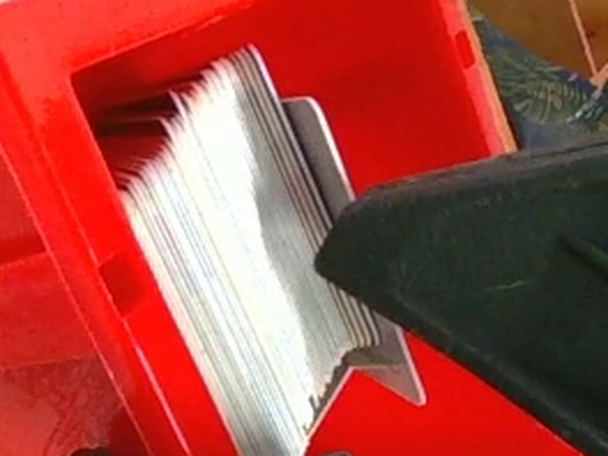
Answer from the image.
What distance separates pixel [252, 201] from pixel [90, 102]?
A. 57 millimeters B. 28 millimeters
B
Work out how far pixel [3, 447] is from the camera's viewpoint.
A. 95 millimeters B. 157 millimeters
B
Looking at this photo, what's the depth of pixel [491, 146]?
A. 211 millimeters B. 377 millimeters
A
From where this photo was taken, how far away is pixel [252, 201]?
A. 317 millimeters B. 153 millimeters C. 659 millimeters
B
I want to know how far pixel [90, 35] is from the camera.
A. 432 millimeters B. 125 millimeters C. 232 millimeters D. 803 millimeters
B
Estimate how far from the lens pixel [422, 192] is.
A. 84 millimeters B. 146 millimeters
B
